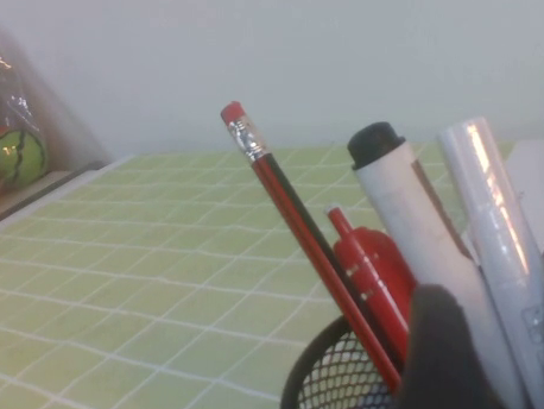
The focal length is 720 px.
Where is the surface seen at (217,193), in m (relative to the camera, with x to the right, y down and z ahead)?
(-0.049, -0.010, 0.659)

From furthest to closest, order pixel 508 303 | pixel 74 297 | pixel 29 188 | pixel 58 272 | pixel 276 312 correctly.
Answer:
pixel 29 188 → pixel 58 272 → pixel 74 297 → pixel 276 312 → pixel 508 303

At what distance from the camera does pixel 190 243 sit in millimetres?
568

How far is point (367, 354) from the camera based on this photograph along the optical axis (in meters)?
0.203

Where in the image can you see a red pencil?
[286, 209]

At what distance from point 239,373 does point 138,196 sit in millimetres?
380

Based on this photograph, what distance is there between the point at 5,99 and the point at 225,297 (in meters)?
0.665

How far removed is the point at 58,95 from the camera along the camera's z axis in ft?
3.135

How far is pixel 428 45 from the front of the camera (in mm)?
586

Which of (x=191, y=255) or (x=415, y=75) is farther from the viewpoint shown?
(x=415, y=75)

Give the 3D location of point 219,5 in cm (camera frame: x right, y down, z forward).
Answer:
(-5.1, -19.5, 70.6)

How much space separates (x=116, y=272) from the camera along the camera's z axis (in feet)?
1.826

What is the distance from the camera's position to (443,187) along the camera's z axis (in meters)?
0.523

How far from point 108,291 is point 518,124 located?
34.3 centimetres

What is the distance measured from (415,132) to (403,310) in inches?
18.42

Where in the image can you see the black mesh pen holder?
(330, 406)

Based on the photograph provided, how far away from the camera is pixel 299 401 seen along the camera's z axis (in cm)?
18.6

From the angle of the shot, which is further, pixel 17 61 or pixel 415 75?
pixel 17 61

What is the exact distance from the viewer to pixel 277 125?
28.94 inches
